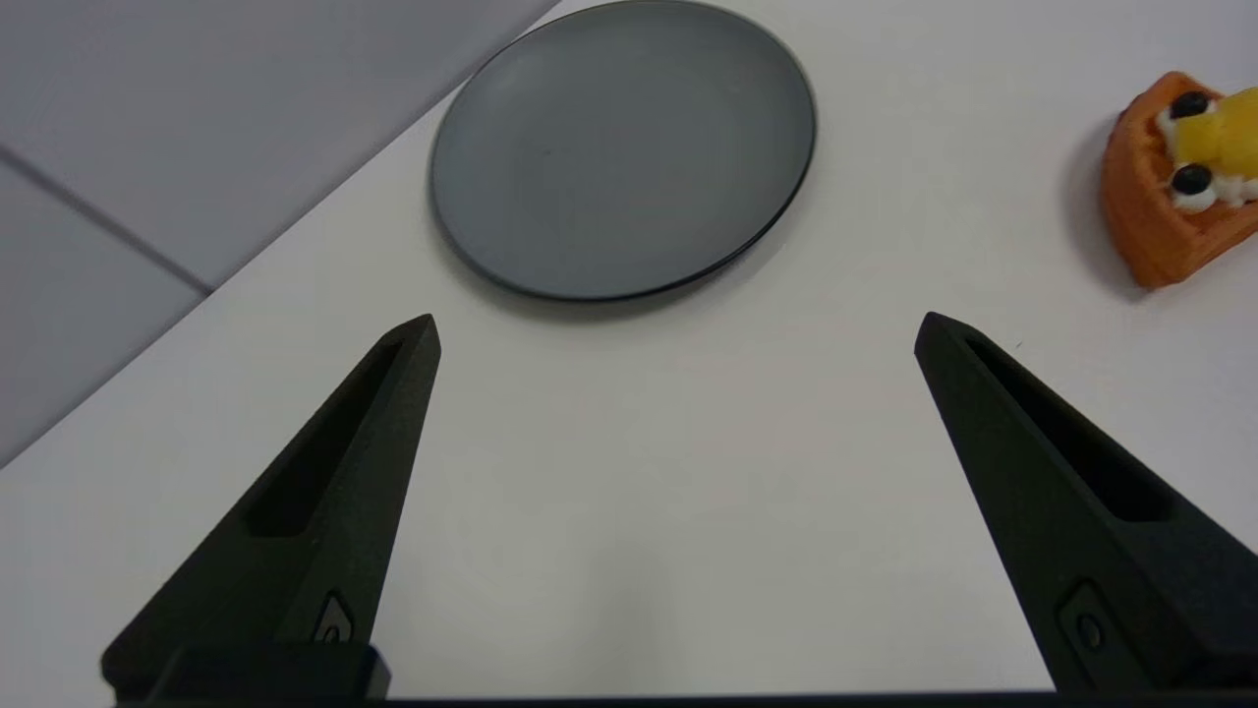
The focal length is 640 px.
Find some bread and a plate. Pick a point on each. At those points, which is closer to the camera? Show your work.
Bread: at (1170, 187), depth ≈ 27.7 cm
Plate: at (619, 147), depth ≈ 38.7 cm
Compare the depths: 27.7 < 38.7
Closer: bread
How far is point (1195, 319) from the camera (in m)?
0.285
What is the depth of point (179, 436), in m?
0.363
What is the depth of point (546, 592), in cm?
28.5
